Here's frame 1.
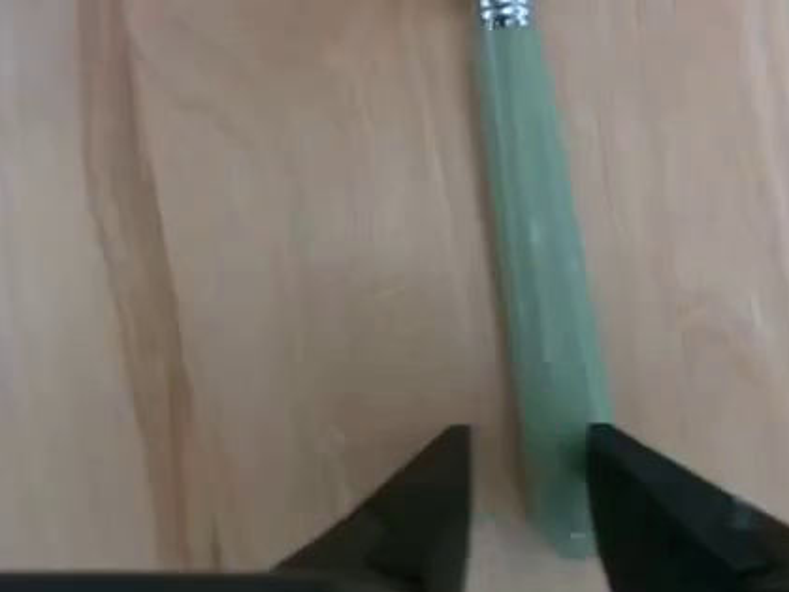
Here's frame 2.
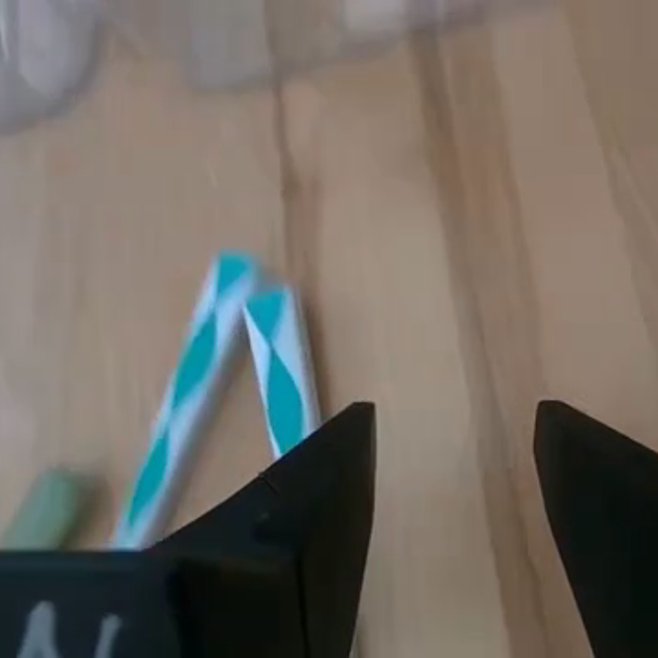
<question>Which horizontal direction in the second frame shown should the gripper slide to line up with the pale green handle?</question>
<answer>left</answer>
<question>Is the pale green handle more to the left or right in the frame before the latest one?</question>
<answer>right</answer>
